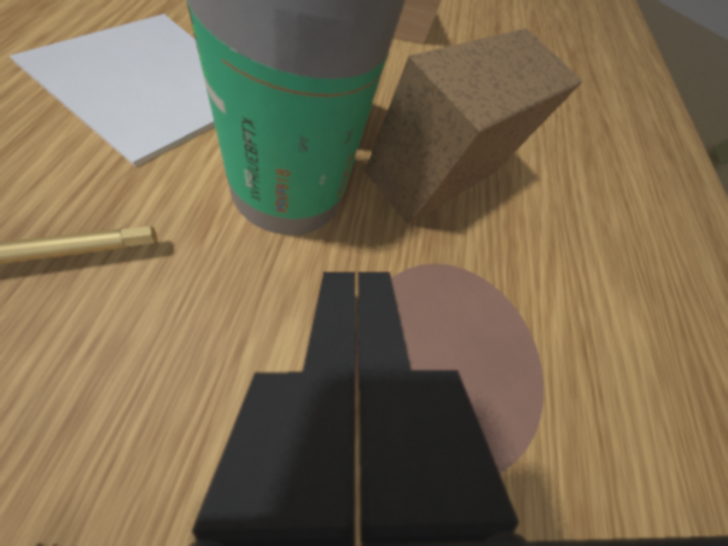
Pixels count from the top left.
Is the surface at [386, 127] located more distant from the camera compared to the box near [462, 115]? yes
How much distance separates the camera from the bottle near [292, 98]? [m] roughly 0.078 m
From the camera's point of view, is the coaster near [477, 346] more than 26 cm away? no
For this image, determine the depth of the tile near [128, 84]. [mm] roughly 148 mm
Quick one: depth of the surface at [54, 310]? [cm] roughly 10.6 cm
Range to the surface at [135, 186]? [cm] roughly 13.2 cm
